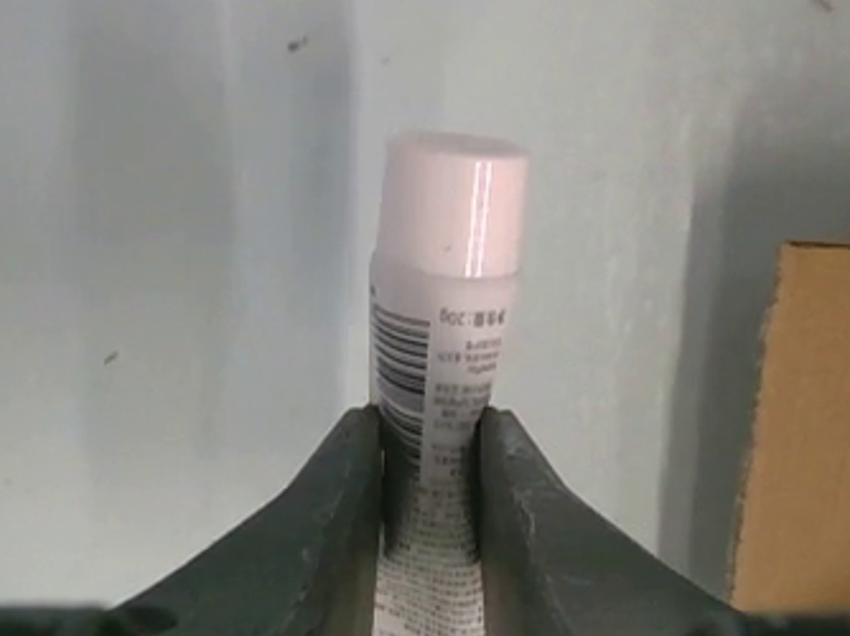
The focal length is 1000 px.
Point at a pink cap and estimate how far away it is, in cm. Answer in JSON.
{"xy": [456, 189], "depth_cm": 12.7}
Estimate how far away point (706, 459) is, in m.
0.213
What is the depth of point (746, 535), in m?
0.215
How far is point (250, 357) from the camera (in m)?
0.199
